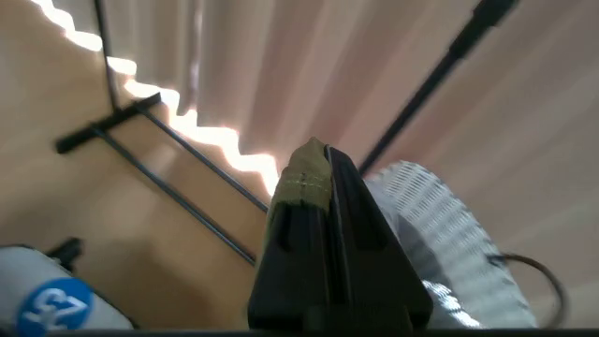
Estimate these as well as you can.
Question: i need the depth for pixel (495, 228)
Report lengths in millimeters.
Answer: 791

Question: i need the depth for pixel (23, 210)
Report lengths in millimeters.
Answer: 747

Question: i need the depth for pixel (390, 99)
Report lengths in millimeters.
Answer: 691

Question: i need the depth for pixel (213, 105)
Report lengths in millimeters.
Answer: 955

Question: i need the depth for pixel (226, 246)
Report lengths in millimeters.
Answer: 827

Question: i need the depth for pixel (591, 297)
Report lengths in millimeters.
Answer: 669

